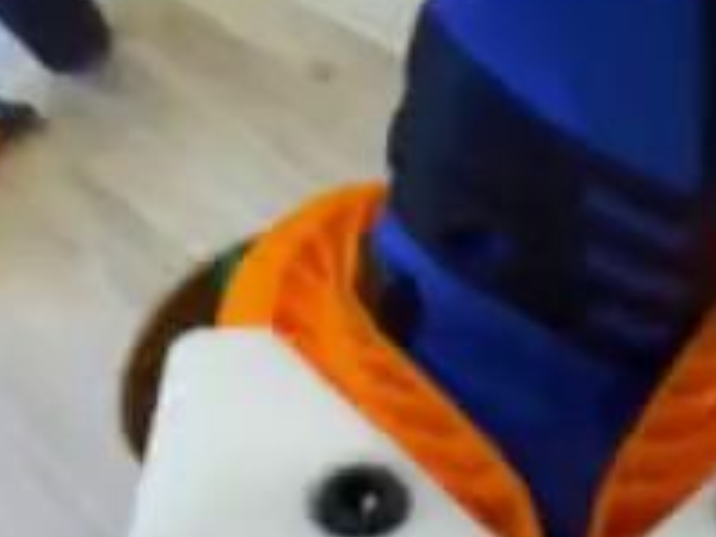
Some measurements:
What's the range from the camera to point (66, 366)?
around 78.3 cm
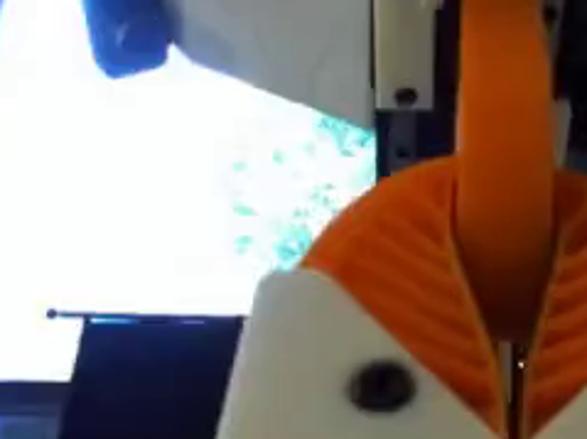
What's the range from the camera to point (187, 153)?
around 293.3 cm
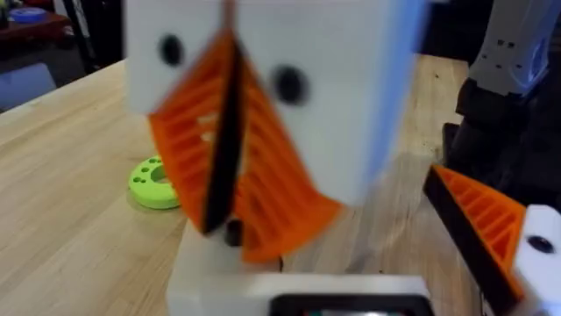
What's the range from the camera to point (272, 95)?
around 10.3 cm
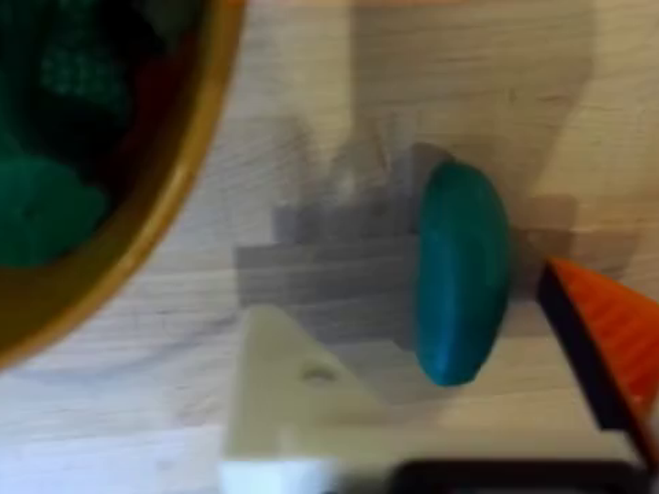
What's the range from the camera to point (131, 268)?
around 6.4 cm
